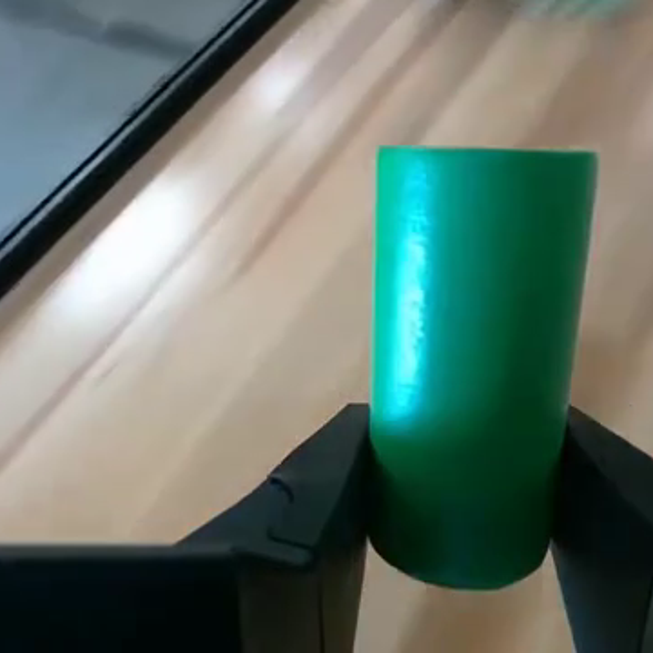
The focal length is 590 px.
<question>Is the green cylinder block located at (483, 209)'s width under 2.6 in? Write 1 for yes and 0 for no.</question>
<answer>1</answer>
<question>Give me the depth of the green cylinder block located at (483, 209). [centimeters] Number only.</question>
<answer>7.1</answer>
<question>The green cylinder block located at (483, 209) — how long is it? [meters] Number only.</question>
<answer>0.060</answer>
